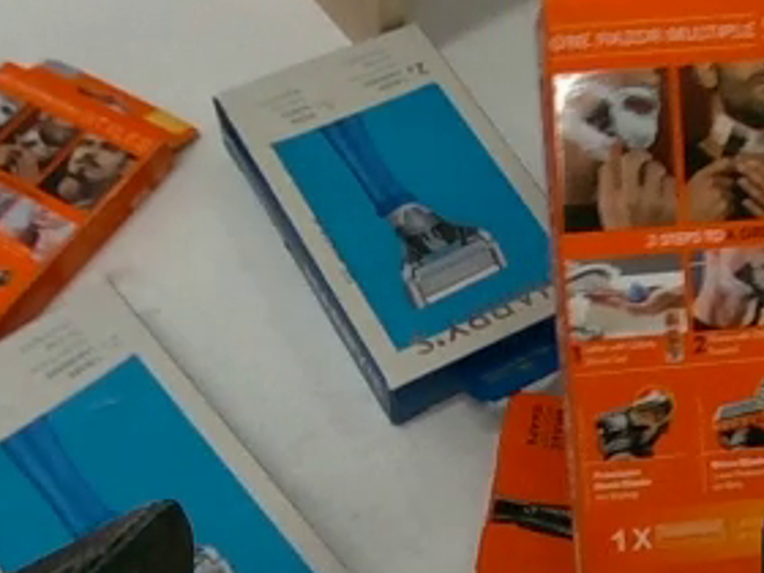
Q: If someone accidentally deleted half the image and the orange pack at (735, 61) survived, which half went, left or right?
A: left
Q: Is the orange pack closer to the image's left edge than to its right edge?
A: no
